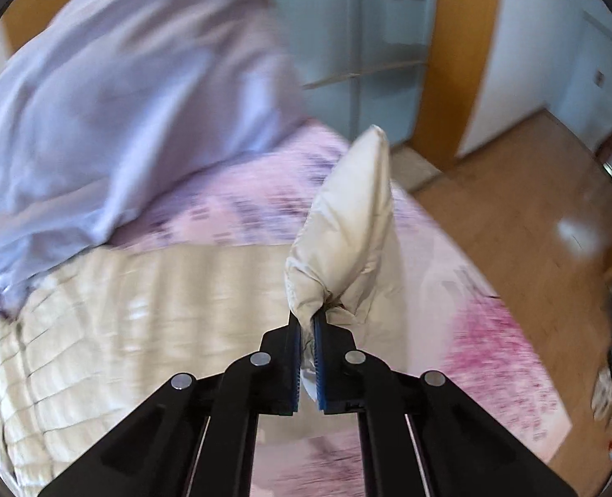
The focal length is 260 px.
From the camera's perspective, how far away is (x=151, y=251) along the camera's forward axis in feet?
0.74

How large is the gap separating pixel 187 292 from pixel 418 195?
1212 millimetres

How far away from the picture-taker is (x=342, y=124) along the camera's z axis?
987 mm

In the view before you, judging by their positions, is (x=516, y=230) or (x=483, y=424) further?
(x=516, y=230)

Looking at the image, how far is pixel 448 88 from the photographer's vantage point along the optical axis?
886 millimetres

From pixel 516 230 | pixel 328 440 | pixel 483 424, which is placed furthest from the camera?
pixel 516 230

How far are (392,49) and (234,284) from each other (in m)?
1.11

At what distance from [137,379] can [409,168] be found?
4.620 ft

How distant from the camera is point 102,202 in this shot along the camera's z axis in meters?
0.21

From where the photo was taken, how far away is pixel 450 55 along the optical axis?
74.7 centimetres

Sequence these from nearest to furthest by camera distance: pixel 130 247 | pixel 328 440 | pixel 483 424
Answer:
pixel 483 424 → pixel 328 440 → pixel 130 247

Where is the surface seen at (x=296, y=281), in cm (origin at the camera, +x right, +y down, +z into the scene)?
(-0.4, 1.4, 11.1)

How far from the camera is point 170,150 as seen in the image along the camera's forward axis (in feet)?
0.72

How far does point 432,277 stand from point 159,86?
304 millimetres

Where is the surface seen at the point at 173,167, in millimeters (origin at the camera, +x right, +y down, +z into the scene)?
(-148, -90, 244)

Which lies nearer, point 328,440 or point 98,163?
point 328,440

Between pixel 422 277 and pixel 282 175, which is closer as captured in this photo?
pixel 422 277

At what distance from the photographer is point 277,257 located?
0.21 meters

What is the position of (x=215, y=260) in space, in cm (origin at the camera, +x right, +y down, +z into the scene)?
(-8.1, 1.0, 21.6)

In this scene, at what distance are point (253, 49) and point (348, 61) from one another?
74.6 cm

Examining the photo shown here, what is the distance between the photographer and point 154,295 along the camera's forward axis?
0.664ft

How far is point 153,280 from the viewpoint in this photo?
210mm

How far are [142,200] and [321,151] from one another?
0.21m
